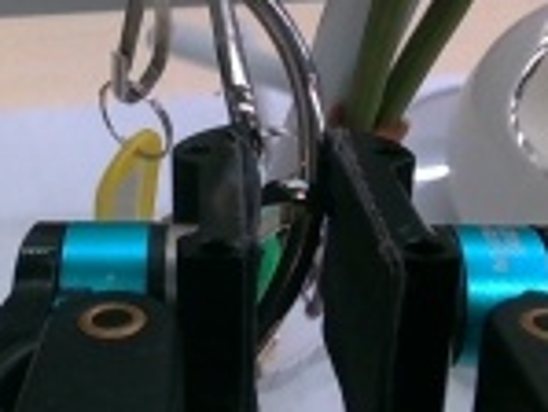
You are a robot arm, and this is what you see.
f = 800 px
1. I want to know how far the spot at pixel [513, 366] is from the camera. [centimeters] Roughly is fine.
Somewhere near 7 centimeters.
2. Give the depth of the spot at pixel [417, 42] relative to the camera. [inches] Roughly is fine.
Roughly 7 inches from the viewpoint.
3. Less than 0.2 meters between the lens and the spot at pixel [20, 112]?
No.
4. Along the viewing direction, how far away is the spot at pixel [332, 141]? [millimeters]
Roughly 109 millimeters.
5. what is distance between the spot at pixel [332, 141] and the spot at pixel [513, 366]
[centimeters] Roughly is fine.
~5 centimeters
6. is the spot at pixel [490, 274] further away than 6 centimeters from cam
Yes.
